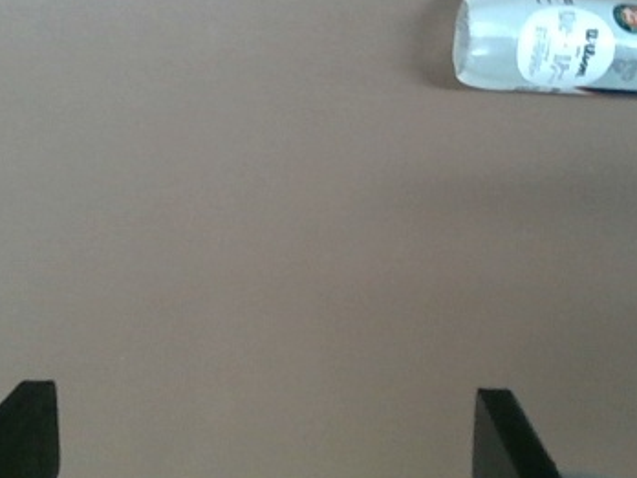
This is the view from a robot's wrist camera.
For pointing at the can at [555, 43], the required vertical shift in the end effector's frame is up.
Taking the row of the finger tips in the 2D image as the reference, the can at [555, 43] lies above it.
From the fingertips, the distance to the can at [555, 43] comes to 41.5 cm.
